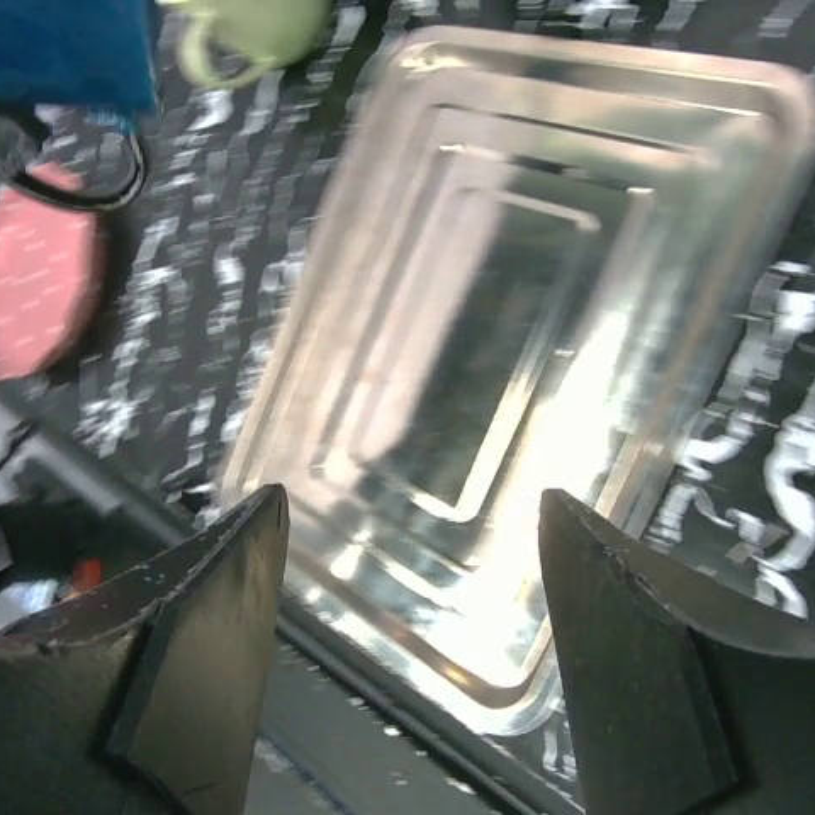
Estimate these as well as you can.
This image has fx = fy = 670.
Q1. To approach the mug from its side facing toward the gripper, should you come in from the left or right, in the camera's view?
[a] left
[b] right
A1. [b] right

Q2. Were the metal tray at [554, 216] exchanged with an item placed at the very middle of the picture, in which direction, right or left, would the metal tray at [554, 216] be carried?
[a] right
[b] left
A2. [b] left

